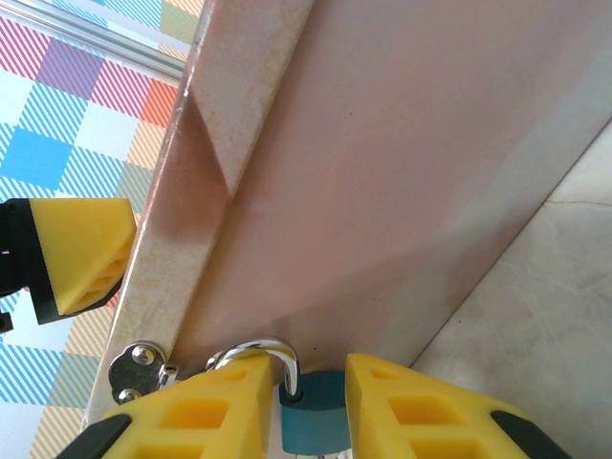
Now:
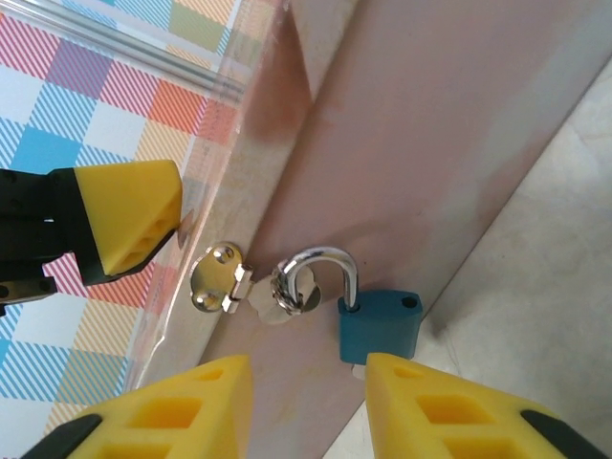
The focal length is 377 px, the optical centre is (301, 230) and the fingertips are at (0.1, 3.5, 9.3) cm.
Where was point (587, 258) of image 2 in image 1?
[540, 341]
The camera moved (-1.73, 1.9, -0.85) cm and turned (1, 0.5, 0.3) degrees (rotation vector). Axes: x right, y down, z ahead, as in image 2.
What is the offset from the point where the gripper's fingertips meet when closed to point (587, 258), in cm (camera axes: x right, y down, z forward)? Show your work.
Same point in image 1: (540, 341)
Lens distortion: small
Without the rotation = (540, 341) rotated by (-1, -0.5, -0.3) degrees = (537, 346)
Disparity in y = 346 − 258 = 88 px
Pixels from centre = 346 − 230 = 116 px
Depth = (focal length × move down − pixels from centre × move ahead) / disparity = (377 × 1.9 − 116 × (-0.85)) / 88 = (716.3 − (-98.6)) / 88 = 814.9 / 88 = 9.3 cm
Right of the camera = (x − centre x) × depth / focal length = (587 − 301) × 9.3 / 377 = 7.1 cm
Down from the camera = (y − centre y) × depth / focal length = (258 − 230) × 9.3 / 377 = 0.7 cm
From the fingertips = (right, down, depth) − fingertips = (7.1, 0.7, 9.3) − (0.1, 3.5, 9.3) = (7.0, -2.8, 0.0) cm
Between the fingers? no
